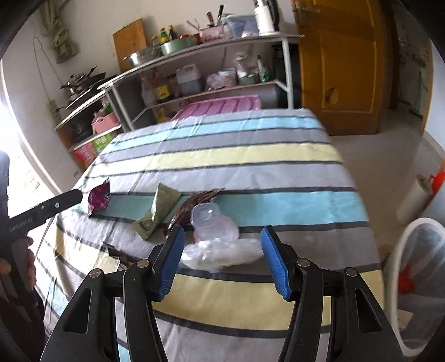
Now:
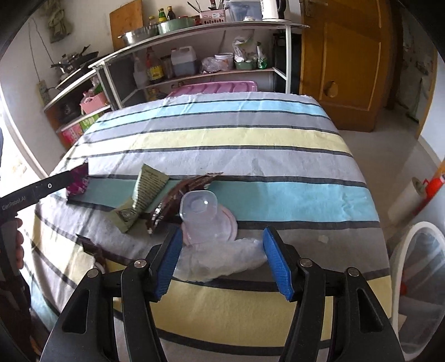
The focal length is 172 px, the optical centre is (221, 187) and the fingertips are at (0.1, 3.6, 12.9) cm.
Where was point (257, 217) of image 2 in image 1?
[254, 222]
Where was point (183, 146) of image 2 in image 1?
[192, 166]
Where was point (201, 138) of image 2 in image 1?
[207, 158]
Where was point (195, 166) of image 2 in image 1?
[202, 183]
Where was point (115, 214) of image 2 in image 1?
[136, 225]
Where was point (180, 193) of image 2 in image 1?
[191, 205]
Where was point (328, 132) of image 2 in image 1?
[320, 143]
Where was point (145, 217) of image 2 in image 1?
[162, 226]
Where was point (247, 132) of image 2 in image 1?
[247, 151]
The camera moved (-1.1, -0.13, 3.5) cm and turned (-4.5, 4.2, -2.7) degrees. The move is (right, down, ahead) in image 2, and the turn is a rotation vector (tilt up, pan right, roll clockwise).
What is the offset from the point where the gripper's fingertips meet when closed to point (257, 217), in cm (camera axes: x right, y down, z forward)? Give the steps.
In image 1: (254, 222)
Lens distortion: small
With the camera's turn undone = (254, 222) rotated by (4.5, -4.2, 2.7) degrees = (239, 209)
Shift in x = 239 - 257 = -18 px
Pixels from centre = 239 - 221 = 18 px
Depth = (focal length * move right - pixels from centre * move ahead) / shift = (172 * (-1.1) - 18 * 3.5) / (-18) = (-189.2 - 63) / (-18) = -252.2 / (-18) = 14.0 cm
Right of the camera = (x - centre x) * depth / focal length = (257 - 221) * 14.0 / 172 = 2.9 cm
Down from the camera = (y - centre y) * depth / focal length = (217 - 187) * 14.0 / 172 = 2.4 cm
From the fingertips = (right, down, depth) - fingertips = (2.9, 2.4, 14.0) - (0.1, 3.6, 12.9) = (2.8, -1.2, 1.1) cm
Is that point where the fingertips would close? maybe
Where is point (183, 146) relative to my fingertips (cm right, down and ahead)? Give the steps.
In image 1: (192, 166)
Lens distortion: small
With the camera's turn undone = (192, 166) rotated by (4.5, -4.2, 2.7) degrees = (180, 150)
Shift in y = 150 - 146 = 4 px, too small to triangulate
Estimated depth: about 22.5 cm
Right of the camera: about -5.1 cm
Down from the camera: about -5.6 cm
From the fingertips = (right, down, depth) - fingertips = (-5.1, -5.6, 22.5) - (0.1, 3.6, 12.9) = (-5.2, -9.2, 9.6) cm
Is that point where the fingertips would close? no
